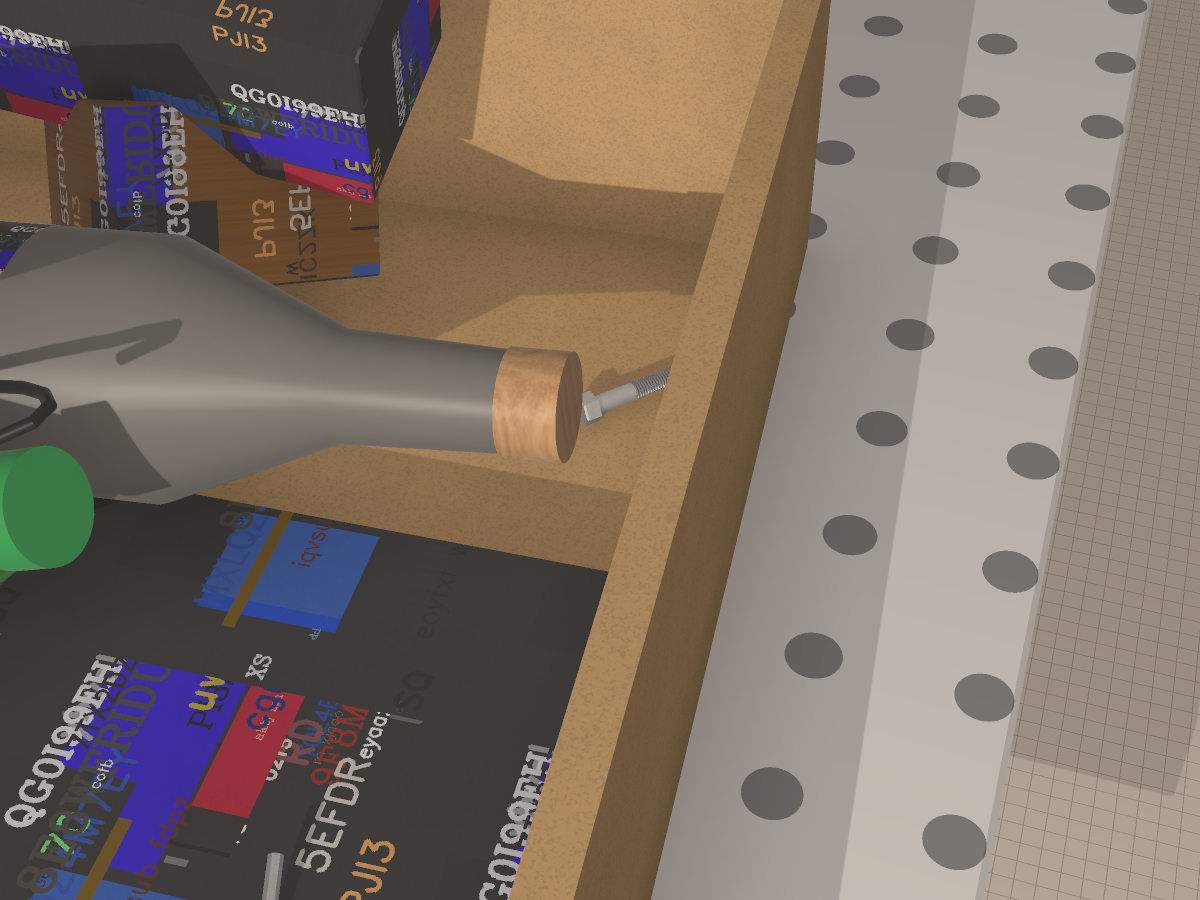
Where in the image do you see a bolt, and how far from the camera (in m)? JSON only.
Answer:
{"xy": [620, 396], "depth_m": 0.551}

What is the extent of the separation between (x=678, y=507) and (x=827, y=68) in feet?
1.277

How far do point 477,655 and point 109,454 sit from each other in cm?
11.1

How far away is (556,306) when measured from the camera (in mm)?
593

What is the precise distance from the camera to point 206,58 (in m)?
0.489

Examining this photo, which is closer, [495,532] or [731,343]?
[731,343]

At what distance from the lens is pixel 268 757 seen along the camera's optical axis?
434 mm

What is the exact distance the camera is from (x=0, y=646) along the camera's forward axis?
46.1 cm

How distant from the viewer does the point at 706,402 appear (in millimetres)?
388

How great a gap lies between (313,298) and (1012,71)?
0.310 m

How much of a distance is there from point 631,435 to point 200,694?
16.8 centimetres

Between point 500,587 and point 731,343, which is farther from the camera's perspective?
point 500,587

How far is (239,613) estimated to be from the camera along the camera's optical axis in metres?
0.468

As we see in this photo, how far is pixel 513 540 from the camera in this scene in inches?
20.29

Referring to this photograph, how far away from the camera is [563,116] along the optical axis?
59.3 cm

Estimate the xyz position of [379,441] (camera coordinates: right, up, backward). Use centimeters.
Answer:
(-5.9, 0.2, -45.5)

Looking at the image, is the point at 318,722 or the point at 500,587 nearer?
the point at 318,722

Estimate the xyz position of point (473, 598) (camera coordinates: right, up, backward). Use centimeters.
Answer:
(-3.5, -4.1, -47.1)
